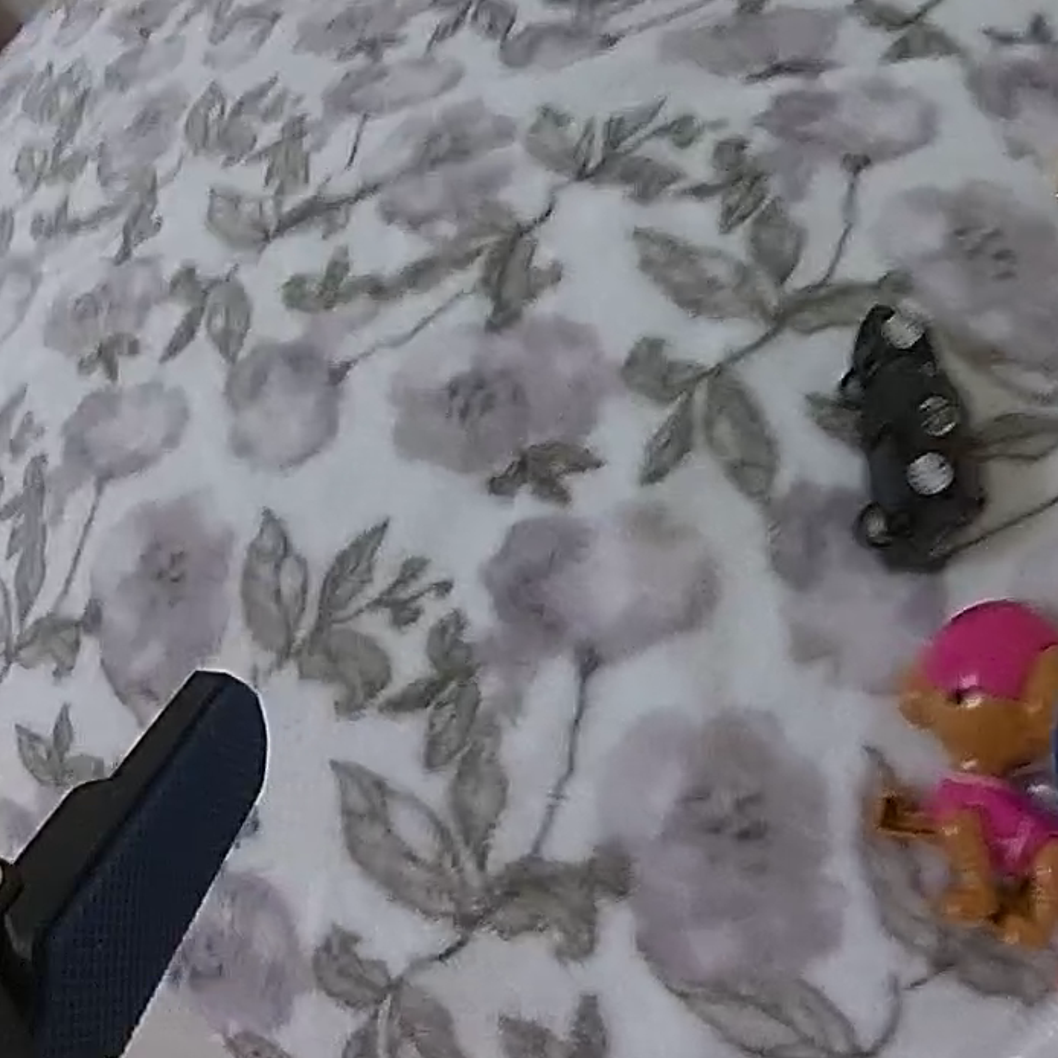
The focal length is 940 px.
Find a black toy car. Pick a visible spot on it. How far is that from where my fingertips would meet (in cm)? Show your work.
Where the fingertips would meet: pixel (652, 658), depth ≈ 13.1 cm
Black toy car: pixel (916, 442), depth ≈ 23.3 cm
Ahead = object depth - fingertip depth = 23.3 - 13.1 = 10.2 cm
Right of the fingertips ≈ 6.7 cm
Down from the fingertips ≈ -2.7 cm
Distance = sqrt(ahead^2 + right^2 + down^2) = sqrt(10.2^2 + 6.7^2 + (-2.7)^2) = 12.5 cm
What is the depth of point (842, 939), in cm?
20.0
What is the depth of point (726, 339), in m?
0.29
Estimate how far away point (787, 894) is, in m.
0.21
